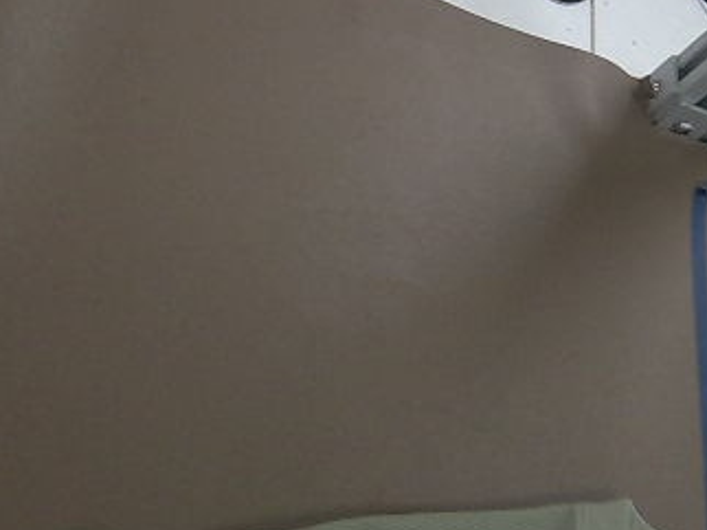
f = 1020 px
[request] The spot at pixel (677, 69) is less than 27cm from camera, true?
[reply] no
[request] Which is further off, the spot at pixel (25, 520) or the spot at pixel (501, 275)? Answer in a sentence.
[reply] Seen from the camera, of the spot at pixel (25, 520) and the spot at pixel (501, 275) the further one is the spot at pixel (501, 275).
[request] Give the depth of the spot at pixel (225, 40) relative to the camera. Answer in a sentence.
[reply] The spot at pixel (225, 40) is at a depth of 43.8cm.
[request] Compute the depth of the spot at pixel (473, 473) in camera coordinates. Answer in a sentence.
[reply] The distance from the camera to the spot at pixel (473, 473) comes out to 39.8cm.
[request] The spot at pixel (578, 18) and the spot at pixel (427, 254): which one is nearer to the camera? Answer in a sentence.
[reply] Between the spot at pixel (578, 18) and the spot at pixel (427, 254), the one more in the foreground is the spot at pixel (427, 254).
[request] Measure the spot at pixel (473, 473) to the spot at pixel (677, 69), straight line. Answer in a sentence.
[reply] The real-world distance between the spot at pixel (473, 473) and the spot at pixel (677, 69) is approximately 24.1cm.
